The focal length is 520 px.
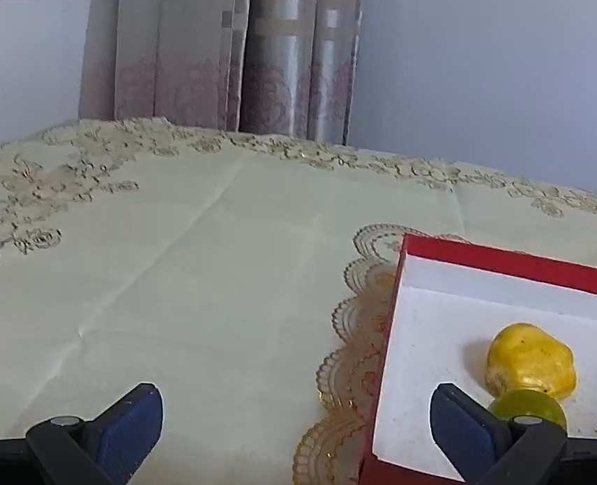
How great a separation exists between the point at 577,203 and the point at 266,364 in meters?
0.447

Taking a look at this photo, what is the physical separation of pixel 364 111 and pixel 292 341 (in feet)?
3.720

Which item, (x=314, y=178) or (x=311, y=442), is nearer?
(x=311, y=442)

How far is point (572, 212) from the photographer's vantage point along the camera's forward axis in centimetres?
49.3

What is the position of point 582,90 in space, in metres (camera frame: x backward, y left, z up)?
(-0.998, -0.626, 0.342)

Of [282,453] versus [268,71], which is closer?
[282,453]

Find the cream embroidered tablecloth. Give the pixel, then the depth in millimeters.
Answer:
[135,257], 323 millimeters

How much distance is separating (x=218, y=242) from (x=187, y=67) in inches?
20.92

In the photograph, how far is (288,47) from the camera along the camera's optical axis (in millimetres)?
872

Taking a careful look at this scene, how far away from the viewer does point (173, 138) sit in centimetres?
57.0

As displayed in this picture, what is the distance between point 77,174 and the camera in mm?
454

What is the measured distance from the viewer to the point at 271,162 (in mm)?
516

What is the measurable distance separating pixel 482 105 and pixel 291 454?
1118mm

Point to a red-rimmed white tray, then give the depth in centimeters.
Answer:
[575, 272], 29.7 centimeters

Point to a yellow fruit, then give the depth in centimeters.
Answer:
(531, 359), 22.2 centimeters

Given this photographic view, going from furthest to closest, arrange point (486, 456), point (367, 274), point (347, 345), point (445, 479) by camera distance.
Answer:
point (367, 274), point (347, 345), point (445, 479), point (486, 456)

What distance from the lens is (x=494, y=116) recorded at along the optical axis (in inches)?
44.49

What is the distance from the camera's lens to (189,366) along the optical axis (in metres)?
0.235

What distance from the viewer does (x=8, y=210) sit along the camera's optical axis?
0.372m

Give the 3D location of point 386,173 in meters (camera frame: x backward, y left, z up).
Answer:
(-0.523, -0.089, 0.070)
